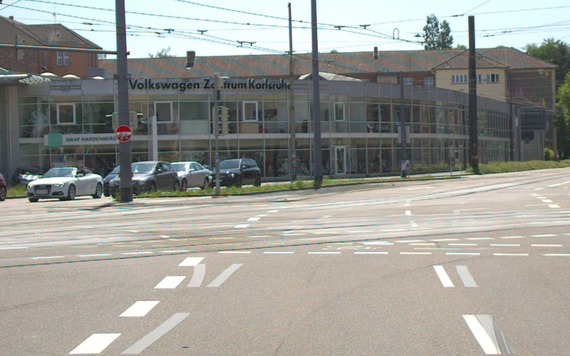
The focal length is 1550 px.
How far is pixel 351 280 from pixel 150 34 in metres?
37.3

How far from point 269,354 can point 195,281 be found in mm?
6595

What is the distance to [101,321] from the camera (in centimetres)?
1495

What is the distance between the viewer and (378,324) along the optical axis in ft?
48.0

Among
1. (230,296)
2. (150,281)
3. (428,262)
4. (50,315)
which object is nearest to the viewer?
(50,315)

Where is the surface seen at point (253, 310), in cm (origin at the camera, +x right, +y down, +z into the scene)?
(-32, 136, 1605)

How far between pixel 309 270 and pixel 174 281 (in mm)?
2170

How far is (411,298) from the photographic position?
1701 centimetres

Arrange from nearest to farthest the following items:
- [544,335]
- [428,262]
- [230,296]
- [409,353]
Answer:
[409,353] < [544,335] < [230,296] < [428,262]

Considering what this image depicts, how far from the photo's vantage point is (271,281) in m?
19.2

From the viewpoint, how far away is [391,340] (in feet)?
44.1

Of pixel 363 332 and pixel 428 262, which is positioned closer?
pixel 363 332

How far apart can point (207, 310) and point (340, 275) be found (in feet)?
13.7

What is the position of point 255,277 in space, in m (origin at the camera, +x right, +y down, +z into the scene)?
(-0.37, 1.25, 19.56)

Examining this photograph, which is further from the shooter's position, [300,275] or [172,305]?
[300,275]

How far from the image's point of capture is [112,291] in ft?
59.1

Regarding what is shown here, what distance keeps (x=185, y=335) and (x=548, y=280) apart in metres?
6.59

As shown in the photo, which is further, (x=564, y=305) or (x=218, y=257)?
(x=218, y=257)

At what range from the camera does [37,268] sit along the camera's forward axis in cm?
2092

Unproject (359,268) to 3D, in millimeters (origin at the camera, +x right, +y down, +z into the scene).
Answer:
(995, 1205, 20619)

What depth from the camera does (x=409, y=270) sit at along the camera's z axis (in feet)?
66.9

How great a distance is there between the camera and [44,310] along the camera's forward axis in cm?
1589

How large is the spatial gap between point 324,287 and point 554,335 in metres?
4.94
